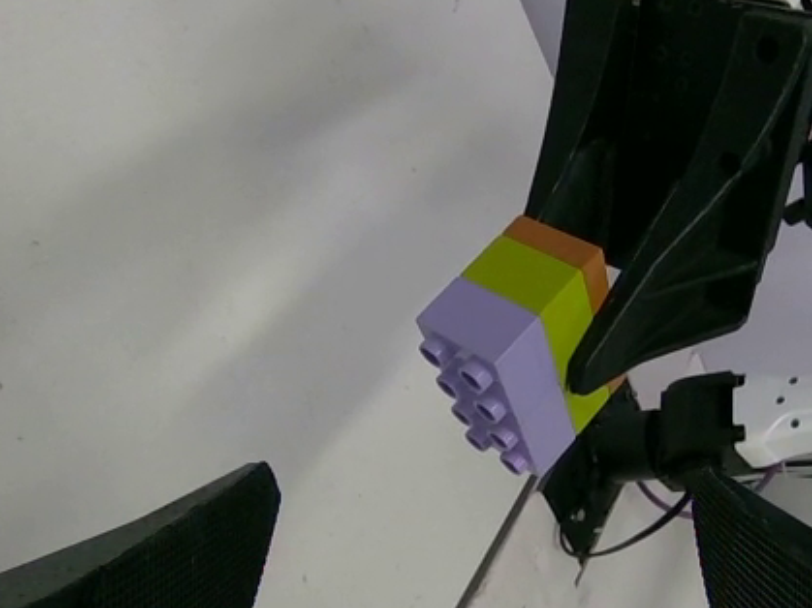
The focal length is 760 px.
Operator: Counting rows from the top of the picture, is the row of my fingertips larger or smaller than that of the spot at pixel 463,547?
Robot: Smaller
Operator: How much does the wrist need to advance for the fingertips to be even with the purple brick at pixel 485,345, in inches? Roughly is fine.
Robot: 2 inches
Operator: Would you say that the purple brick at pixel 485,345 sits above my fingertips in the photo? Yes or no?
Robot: Yes
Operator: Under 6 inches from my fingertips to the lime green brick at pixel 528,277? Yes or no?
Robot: Yes
